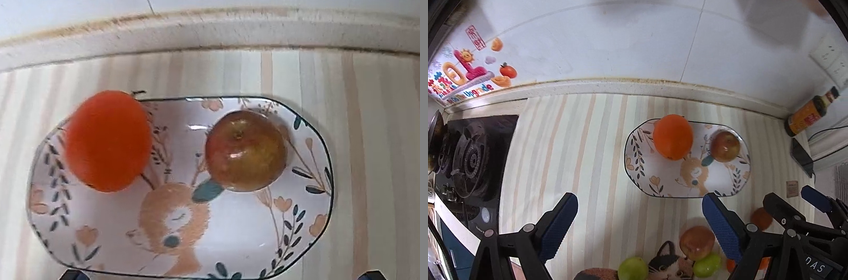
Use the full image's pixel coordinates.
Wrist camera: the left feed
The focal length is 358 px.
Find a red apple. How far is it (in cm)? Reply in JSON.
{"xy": [246, 151], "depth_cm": 26.0}
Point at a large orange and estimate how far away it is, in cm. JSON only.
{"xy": [108, 140], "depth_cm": 26.1}
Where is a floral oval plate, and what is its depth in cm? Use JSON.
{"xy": [259, 246], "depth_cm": 28.9}
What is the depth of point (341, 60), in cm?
34.3
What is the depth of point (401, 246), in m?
0.284
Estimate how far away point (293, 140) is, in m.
0.305
